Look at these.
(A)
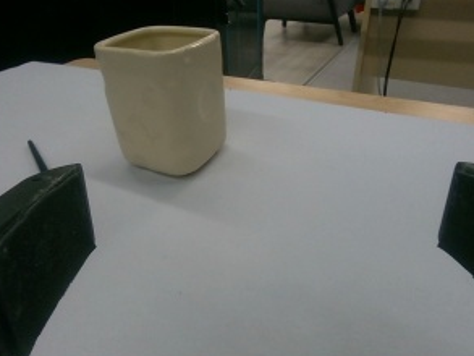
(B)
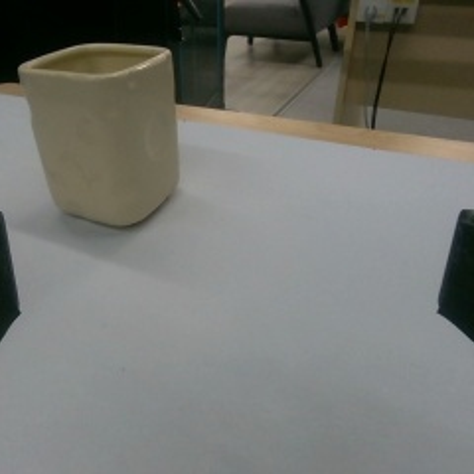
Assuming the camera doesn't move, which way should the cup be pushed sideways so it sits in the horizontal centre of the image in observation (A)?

right

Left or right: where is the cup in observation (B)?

left

